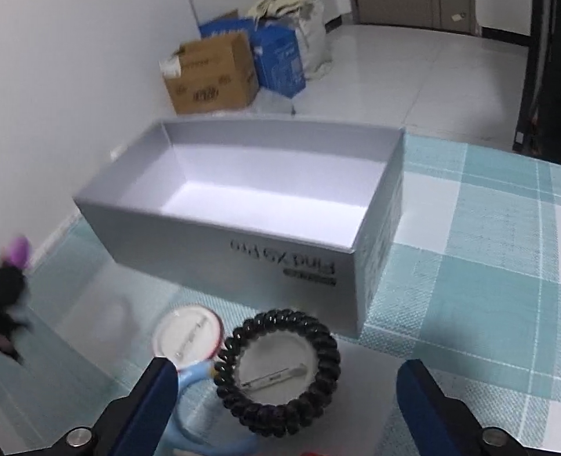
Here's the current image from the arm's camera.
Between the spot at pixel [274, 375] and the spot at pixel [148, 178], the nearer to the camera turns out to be the spot at pixel [274, 375].
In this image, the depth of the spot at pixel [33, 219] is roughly 85 cm.
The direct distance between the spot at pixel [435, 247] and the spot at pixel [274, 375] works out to 12 cm.
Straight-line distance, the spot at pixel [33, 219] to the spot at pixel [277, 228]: 93 cm.
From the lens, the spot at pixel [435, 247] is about 20 cm away.
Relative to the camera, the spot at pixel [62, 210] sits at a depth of 93 cm.
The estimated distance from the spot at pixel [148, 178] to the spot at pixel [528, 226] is 27 cm.
